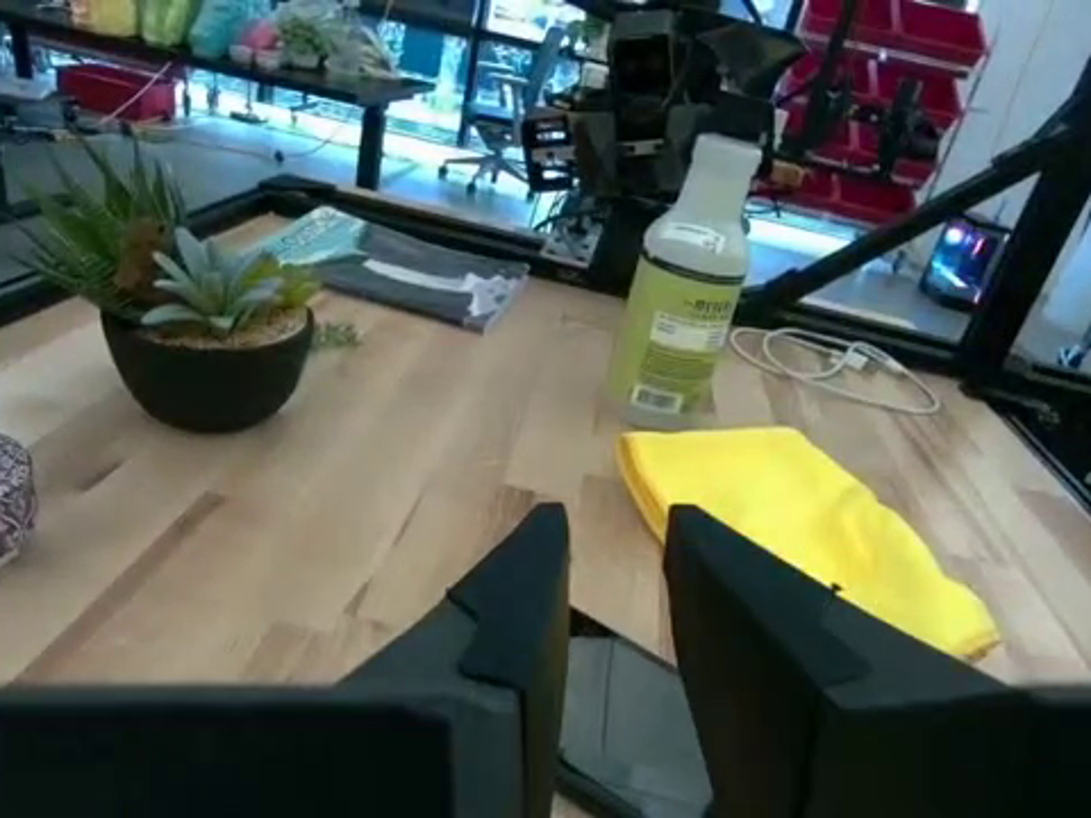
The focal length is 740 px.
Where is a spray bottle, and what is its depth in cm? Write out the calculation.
Pixel: (694, 248)
Edges: (638, 269), (737, 296)
Apparent span = sqrt((737 - 638)^2 + (296 - 269)^2) = 103 px
Physical span ≈ 7.1 cm
Depth = focal length * physical span / apparent span = 740 * 7.1 / 103 = 51.0 cm
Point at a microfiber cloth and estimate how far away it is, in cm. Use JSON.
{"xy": [760, 478], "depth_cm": 45.8}
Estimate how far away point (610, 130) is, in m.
0.638
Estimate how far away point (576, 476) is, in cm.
47.0
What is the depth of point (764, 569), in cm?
8.3
